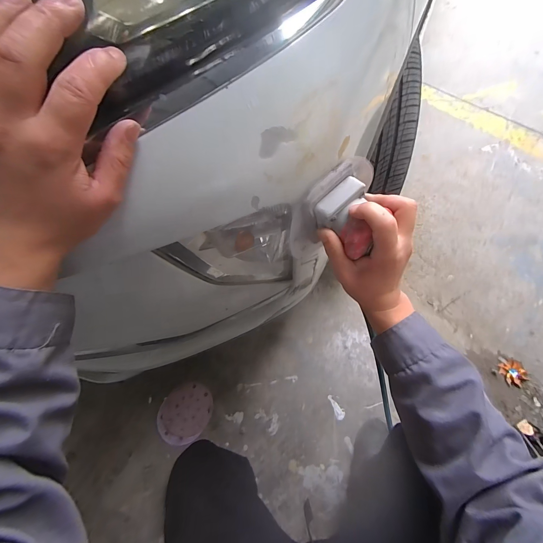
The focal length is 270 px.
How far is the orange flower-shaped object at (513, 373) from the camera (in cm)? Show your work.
Opposite edges: (499, 357), (522, 384)
True size ≈ 11.1 cm
Apparent size = √((522 - 499)² + (384 - 357)²) = 35 px
Distance from the camera = focal length · true size / apparent size = 270 · 11.1 / 35 = 85.6 cm
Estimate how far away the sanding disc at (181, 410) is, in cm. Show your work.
Opposite edges: (186, 383), (186, 445)
True size ≈ 18.6 cm
Apparent size = 445 - 383 = 62 px
Distance from the camera = focal length · true size / apparent size = 270 · 18.6 / 62 = 81.0 cm
